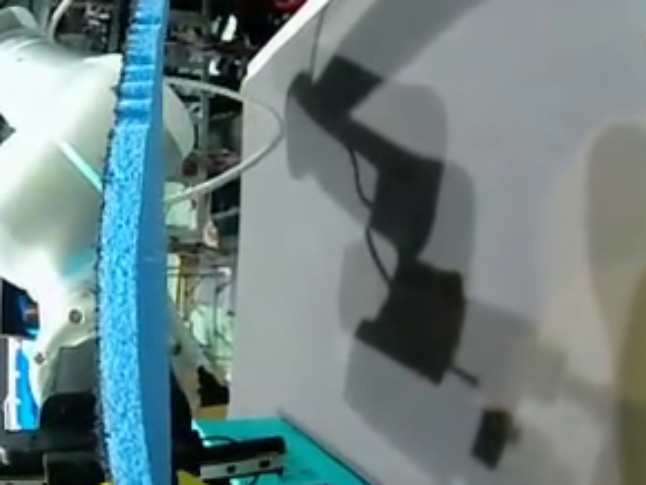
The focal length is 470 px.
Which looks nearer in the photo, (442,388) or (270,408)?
(442,388)

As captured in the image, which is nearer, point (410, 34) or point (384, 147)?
point (410, 34)

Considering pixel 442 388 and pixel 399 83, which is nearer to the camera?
pixel 442 388

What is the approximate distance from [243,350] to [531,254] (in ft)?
2.076

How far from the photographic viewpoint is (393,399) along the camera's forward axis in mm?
459

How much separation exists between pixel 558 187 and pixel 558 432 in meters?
0.167

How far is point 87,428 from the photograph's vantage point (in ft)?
0.504

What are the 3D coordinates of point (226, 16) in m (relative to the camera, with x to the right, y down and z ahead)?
(-0.482, -1.354, 2.546)

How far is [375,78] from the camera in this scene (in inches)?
20.79

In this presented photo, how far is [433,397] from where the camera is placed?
409 mm

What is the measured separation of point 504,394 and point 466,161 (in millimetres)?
194

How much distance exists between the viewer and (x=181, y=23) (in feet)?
7.981

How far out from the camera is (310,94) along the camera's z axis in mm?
677

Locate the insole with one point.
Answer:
(132, 283)

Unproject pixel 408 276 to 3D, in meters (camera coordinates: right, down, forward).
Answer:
(0.086, 0.032, 0.463)

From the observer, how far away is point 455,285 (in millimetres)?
405

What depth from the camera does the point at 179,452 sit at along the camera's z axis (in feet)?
0.526

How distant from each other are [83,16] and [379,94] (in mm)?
2263
